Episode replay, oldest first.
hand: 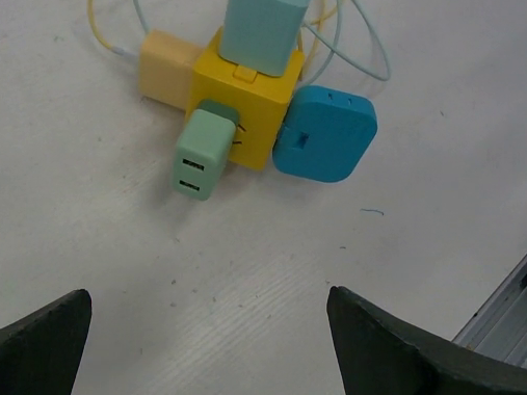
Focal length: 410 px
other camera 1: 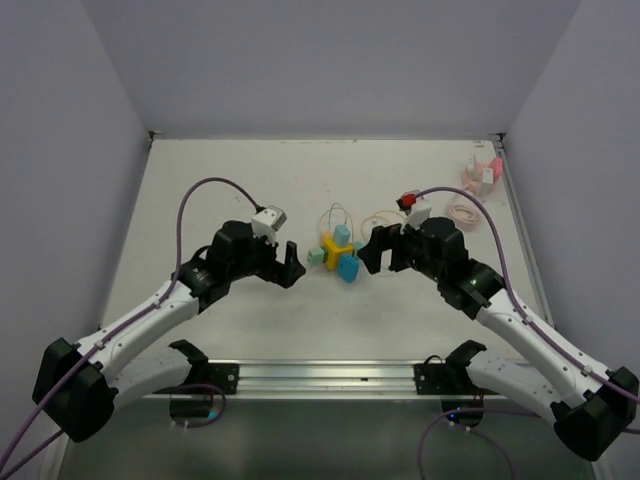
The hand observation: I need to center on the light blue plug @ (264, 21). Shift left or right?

right

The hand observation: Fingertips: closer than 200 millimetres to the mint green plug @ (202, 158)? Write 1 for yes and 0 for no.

1

